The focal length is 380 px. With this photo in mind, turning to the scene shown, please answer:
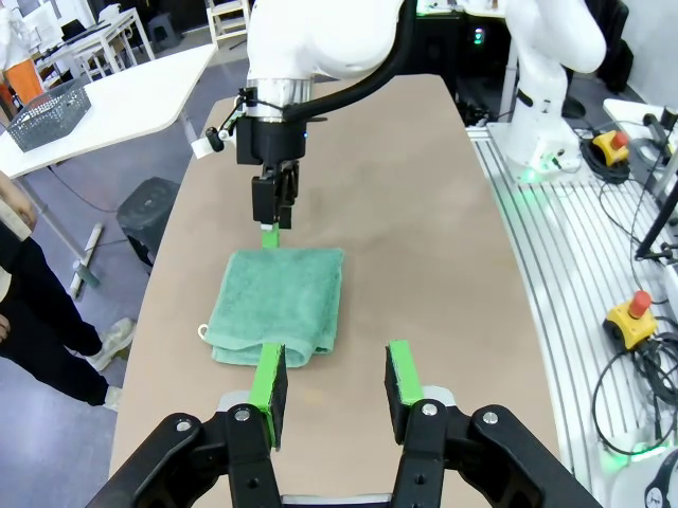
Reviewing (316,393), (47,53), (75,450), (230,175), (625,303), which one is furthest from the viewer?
(47,53)

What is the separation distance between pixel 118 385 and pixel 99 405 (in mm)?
131

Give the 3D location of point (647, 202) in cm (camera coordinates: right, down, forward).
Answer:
(79.0, -15.4, 73.6)

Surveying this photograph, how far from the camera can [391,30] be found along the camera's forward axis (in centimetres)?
37.3

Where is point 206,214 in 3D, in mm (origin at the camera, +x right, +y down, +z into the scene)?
(-238, -91, 677)

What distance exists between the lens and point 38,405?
1345 millimetres

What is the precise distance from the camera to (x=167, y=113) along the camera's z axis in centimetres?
96.2

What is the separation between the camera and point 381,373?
0.466 metres

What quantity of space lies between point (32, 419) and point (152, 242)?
1.107 meters

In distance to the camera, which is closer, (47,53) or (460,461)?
(460,461)

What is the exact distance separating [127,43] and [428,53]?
2664 mm

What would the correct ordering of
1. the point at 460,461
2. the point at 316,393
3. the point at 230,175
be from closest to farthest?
1. the point at 460,461
2. the point at 316,393
3. the point at 230,175

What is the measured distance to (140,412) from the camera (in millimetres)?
467

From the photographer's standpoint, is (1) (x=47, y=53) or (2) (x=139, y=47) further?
(2) (x=139, y=47)

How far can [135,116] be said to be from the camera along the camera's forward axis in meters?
0.985

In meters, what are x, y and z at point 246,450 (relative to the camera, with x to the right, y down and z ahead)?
(-0.023, 0.048, 0.089)

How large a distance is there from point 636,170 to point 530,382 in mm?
760

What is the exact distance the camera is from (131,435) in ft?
1.465

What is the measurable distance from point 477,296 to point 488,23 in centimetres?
243.7

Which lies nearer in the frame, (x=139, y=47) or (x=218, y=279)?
(x=218, y=279)

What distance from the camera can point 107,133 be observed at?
960mm

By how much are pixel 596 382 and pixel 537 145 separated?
52.9 cm

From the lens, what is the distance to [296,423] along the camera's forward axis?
17.36 inches
